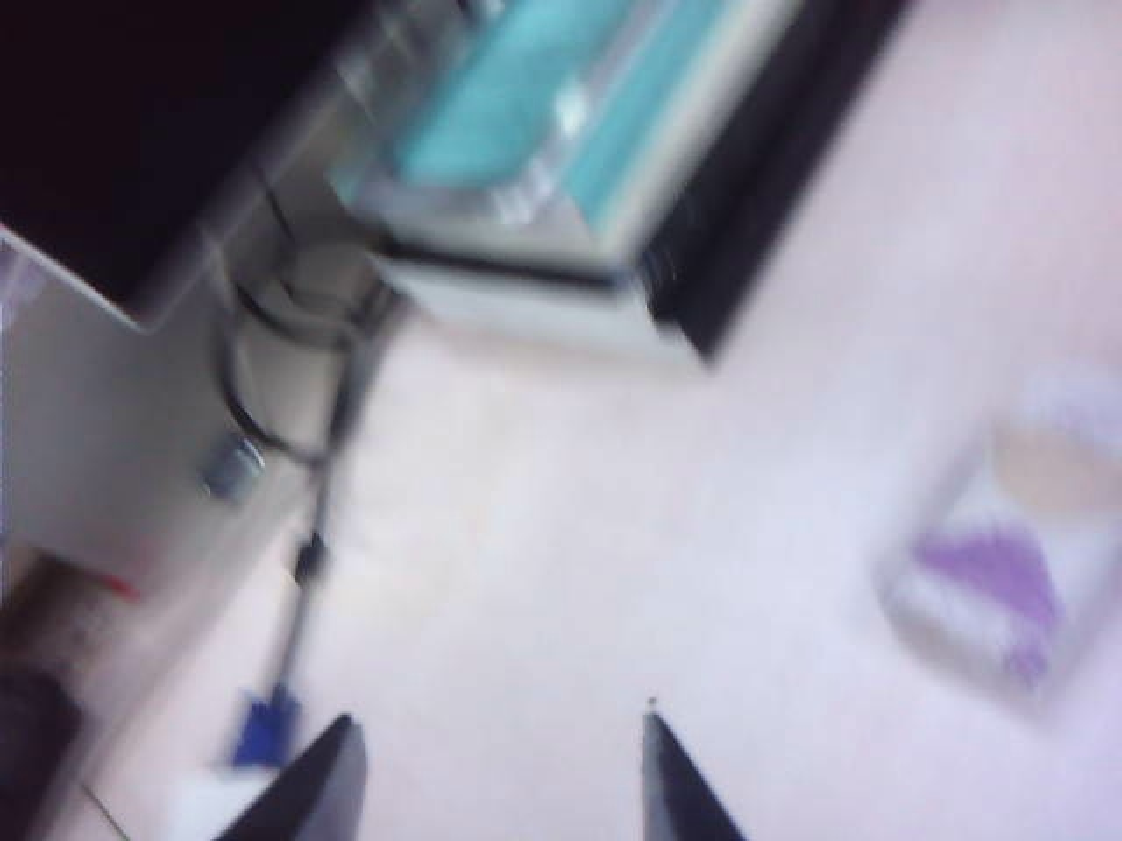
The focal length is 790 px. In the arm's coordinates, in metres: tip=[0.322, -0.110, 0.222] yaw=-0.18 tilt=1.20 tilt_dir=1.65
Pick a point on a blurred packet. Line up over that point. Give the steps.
Blurred packet: pixel (1000, 589)
Spot straight below the gripper: below the picture
Gap right in the picture: about 0.047 m
Gap up in the picture: about 0.077 m
Picture right, in the arm's axes = (cos(yaw), sin(yaw)) = (cos(-0.18), sin(-0.18)) = (0.984, -0.179)
Picture up, in the arm's axes = (-sin(yaw), cos(yaw)) = (0.179, 0.984)
Move = gap right * picture right + gap up * picture up = 0.047 * (0.984, -0.179) + 0.077 * (0.179, 0.984) = (0.060, 0.067) m
New position = tip + move = (0.322, -0.110) + (0.060, 0.067) = (0.382, -0.043) m
Distance to move = sqrt(0.060^2 + 0.067^2) = 0.090 m
Already lined up (within 0.02 m)? 0.090 >= 0.02, so no
